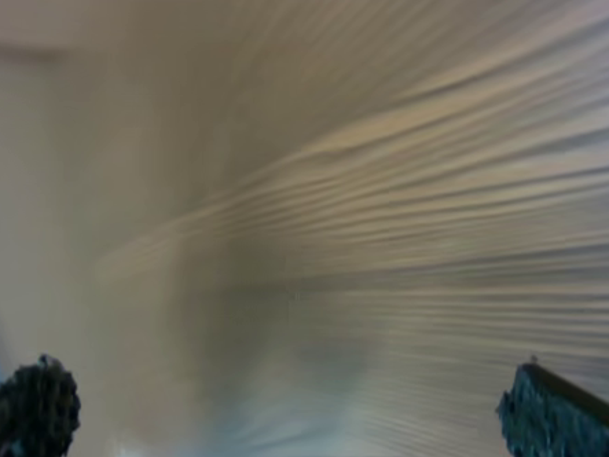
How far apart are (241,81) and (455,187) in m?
0.193

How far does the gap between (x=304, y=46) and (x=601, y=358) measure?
204 millimetres

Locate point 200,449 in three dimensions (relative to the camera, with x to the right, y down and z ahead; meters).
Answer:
(-0.119, 0.251, 0.508)

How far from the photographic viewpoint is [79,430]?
748mm

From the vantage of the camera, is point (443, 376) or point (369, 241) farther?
point (369, 241)

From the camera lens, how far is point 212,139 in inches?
14.50

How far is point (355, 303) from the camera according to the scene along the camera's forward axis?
243mm

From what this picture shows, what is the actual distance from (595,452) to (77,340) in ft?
2.763

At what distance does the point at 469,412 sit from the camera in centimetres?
19.0

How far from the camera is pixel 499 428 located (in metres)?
0.179

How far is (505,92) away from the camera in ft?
0.520

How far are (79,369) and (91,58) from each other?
1.730ft

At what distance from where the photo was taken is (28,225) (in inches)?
30.03

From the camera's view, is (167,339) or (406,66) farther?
(167,339)

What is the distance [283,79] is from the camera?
0.272 m

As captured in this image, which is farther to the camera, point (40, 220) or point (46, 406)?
point (40, 220)

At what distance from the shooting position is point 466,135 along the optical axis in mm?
174

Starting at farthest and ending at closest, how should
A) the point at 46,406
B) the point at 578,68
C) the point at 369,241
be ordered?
the point at 369,241 → the point at 578,68 → the point at 46,406

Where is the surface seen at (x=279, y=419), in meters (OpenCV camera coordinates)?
(-0.018, 0.142, 0.333)

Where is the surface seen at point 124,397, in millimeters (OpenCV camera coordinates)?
(-322, 301, 793)

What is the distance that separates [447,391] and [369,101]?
13.8cm

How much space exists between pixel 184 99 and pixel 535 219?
338 mm

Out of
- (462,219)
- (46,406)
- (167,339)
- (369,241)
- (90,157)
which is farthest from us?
(90,157)
